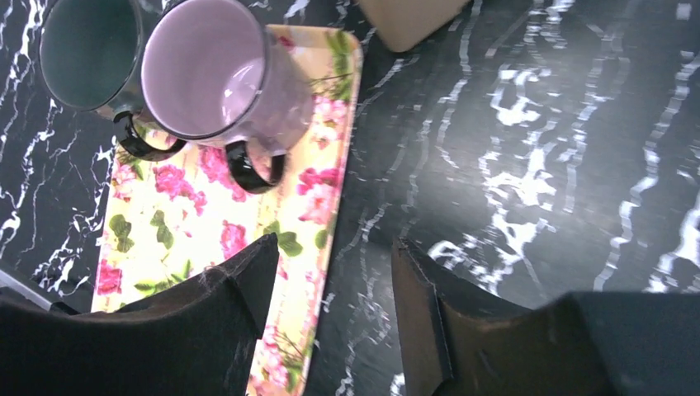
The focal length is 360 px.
Query: Along the approach vector, what's the offset from the TCP to the mauve-pink cup at (224, 82), in mm? Answer in JSON.
Result: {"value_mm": 176}
Query: How much do the fingers need to go left or right to get in line with the teal cup at (96, 32), in mm? Answer in JSON. Count right as positive.
Result: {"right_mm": -178}
Query: The teal cup at (96, 32): how far in front of the fingers, along the direction the hand points, in mm? Answer in JSON.
Result: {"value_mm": 184}
Query: Forward gap along the tool axis between gripper tips and the floral tray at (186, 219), in mm? Answer in JSON.
Result: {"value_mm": 108}
